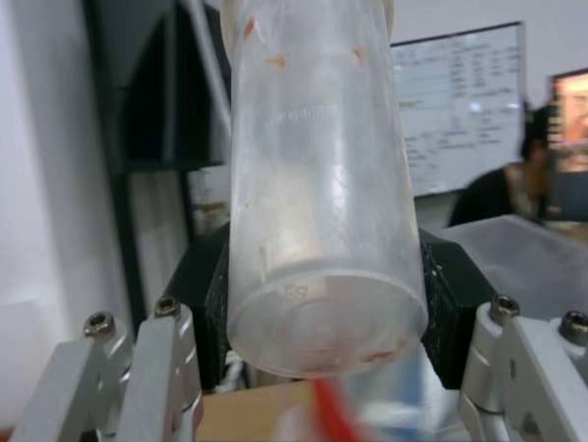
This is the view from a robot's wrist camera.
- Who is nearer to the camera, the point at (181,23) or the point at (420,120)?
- The point at (181,23).
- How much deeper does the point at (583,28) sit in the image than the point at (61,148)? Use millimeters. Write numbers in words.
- One thousand six hundred twenty-seven millimetres.
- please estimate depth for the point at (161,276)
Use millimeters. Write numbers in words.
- One thousand seventy-six millimetres.
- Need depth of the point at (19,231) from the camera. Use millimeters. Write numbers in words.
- Six hundred seventy-one millimetres.
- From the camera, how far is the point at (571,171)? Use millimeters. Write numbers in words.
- One thousand sixteen millimetres.
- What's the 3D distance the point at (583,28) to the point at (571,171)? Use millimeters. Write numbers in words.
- Two thousand seventy-three millimetres.
